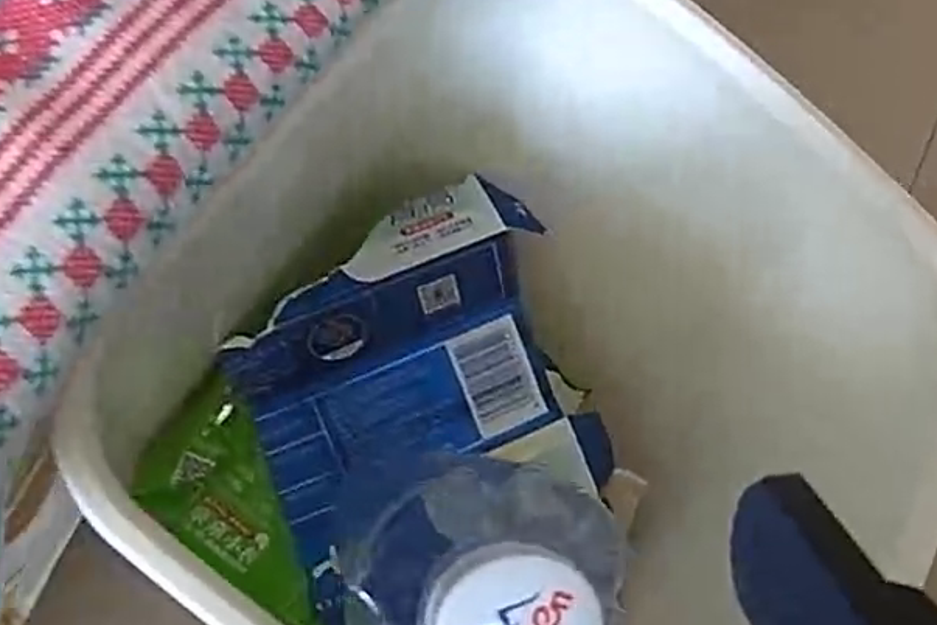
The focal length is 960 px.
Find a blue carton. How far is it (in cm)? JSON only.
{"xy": [407, 352], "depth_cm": 38.5}
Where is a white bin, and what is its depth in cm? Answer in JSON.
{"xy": [752, 302], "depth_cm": 33.8}
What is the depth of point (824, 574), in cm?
8.2
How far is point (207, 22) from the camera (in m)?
0.177
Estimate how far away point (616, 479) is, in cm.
39.5
